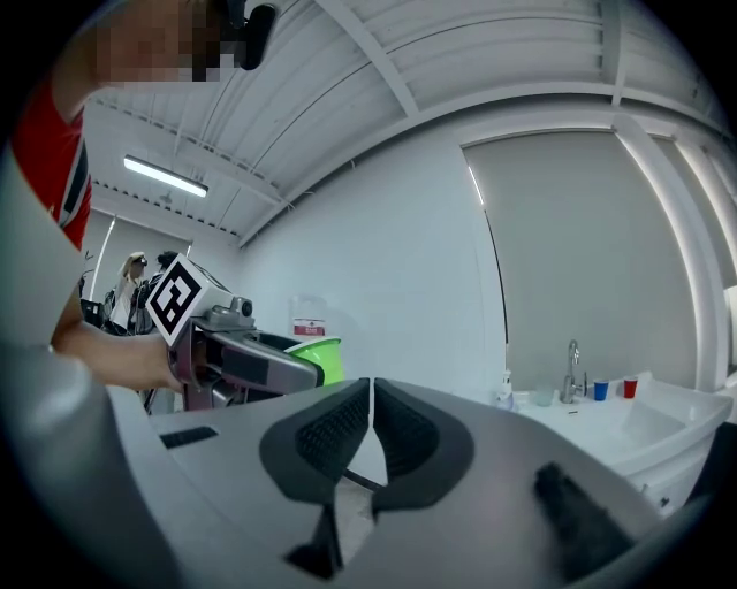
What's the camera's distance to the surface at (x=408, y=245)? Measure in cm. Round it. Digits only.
101
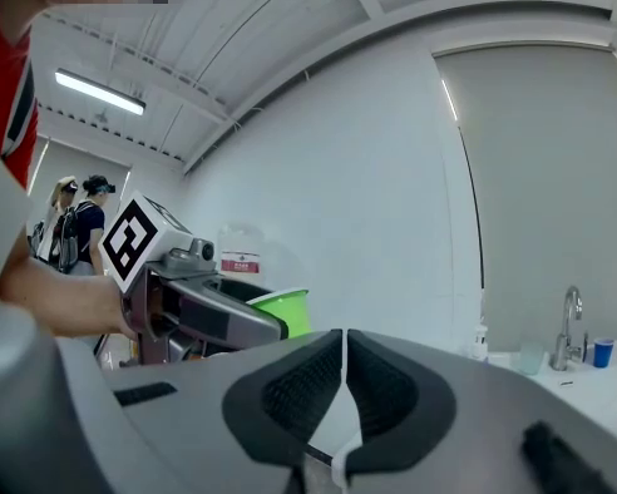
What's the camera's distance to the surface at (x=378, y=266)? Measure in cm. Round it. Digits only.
71
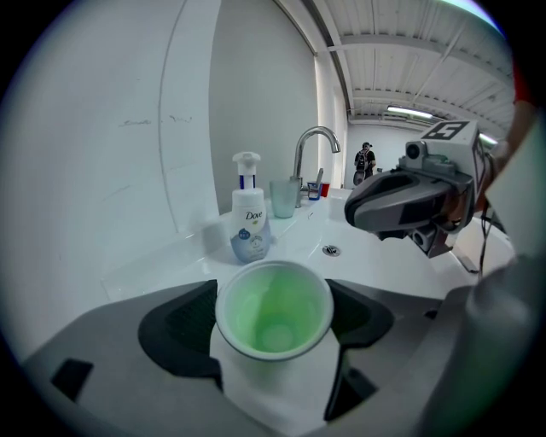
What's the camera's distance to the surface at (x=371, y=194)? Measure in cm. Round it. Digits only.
11
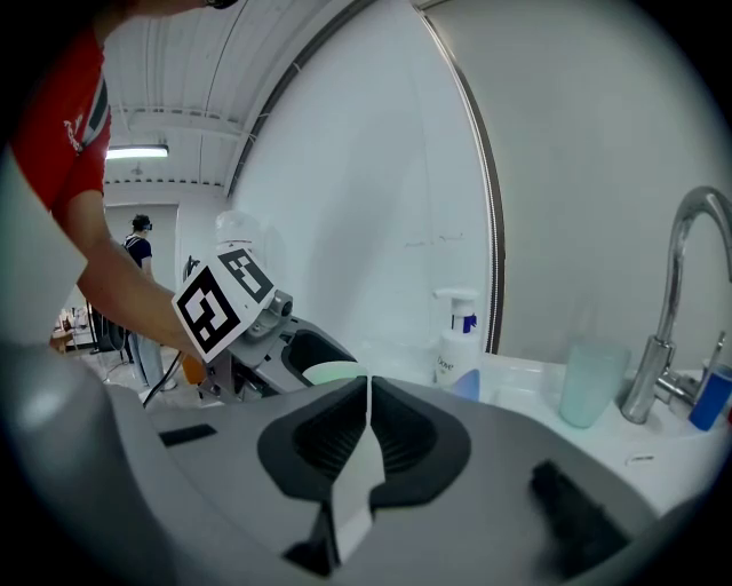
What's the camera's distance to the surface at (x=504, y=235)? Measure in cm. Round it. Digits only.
33
